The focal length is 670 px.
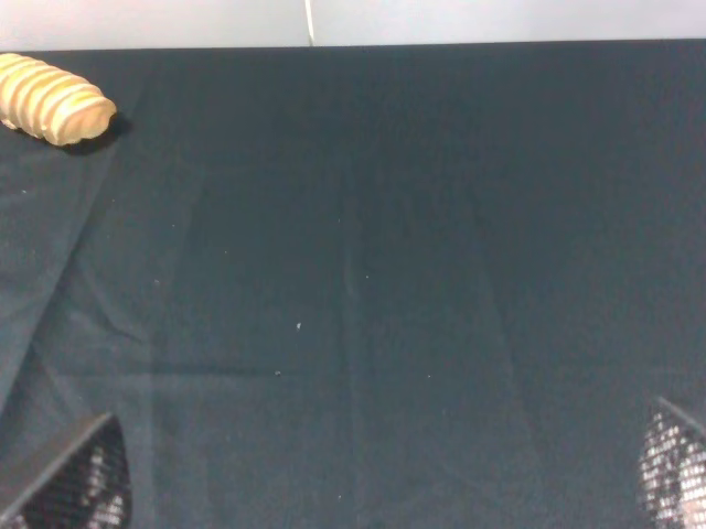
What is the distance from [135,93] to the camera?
631 mm

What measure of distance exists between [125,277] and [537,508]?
31.6cm

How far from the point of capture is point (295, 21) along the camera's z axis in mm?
658

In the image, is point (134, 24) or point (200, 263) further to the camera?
point (134, 24)

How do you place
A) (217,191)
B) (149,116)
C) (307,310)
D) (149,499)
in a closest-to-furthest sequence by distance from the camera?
(149,499) < (307,310) < (217,191) < (149,116)

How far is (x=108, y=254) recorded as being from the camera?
50.2 centimetres

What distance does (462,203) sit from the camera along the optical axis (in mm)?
527

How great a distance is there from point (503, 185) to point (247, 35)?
308 mm

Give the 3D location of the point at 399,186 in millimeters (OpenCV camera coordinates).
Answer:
(36, -63, 541)

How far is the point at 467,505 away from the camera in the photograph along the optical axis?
0.374 m

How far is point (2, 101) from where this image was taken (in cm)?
57.1

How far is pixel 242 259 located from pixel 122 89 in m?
0.251

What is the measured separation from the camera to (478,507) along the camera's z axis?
0.373 meters

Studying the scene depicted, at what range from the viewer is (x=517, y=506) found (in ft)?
1.224

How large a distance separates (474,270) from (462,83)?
0.227 metres

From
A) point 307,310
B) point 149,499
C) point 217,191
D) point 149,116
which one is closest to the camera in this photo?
point 149,499

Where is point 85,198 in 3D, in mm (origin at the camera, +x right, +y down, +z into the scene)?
(-215, -53, 540)

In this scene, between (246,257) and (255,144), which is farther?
(255,144)

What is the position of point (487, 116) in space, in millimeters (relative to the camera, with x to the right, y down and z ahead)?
(117, -132, 596)

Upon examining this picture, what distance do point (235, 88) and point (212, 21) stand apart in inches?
3.26

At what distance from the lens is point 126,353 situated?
1.461ft

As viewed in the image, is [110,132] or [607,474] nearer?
[607,474]

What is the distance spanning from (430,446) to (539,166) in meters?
0.266
